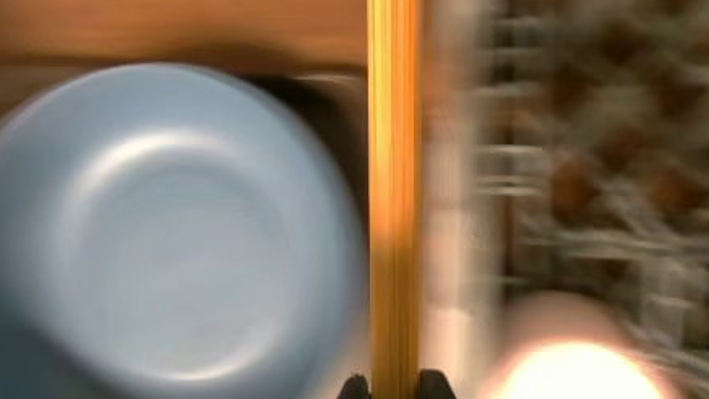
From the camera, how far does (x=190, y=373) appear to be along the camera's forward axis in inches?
11.31

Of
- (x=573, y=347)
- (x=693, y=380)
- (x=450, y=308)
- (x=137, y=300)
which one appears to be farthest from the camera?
(x=137, y=300)

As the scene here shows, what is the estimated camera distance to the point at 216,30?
1.025 ft

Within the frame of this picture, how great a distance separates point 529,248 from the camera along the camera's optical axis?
0.265m

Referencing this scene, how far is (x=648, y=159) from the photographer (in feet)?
0.870

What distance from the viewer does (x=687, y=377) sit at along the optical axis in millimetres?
245

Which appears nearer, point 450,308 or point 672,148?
point 450,308

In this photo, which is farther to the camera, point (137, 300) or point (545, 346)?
point (137, 300)

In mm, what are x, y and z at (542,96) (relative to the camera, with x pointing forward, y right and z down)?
(275, 99, -54)

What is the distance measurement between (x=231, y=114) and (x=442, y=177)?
4.28 inches

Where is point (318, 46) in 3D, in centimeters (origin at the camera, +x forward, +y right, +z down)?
(30.3, -2.0, -8.6)

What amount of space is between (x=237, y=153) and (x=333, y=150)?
2.01 inches

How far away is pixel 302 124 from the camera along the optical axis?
0.974 ft

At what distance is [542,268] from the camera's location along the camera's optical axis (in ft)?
0.858

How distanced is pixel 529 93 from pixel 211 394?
9.19 inches

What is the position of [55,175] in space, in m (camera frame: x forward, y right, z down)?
(0.288, -0.159, -0.012)

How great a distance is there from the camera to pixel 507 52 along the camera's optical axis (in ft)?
0.911

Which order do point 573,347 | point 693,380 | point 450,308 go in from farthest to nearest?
point 693,380 → point 450,308 → point 573,347

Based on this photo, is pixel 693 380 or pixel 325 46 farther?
pixel 325 46

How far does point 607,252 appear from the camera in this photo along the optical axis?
0.849 ft

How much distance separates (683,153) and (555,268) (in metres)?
0.089

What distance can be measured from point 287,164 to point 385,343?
184 millimetres

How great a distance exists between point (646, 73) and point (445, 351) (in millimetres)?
180
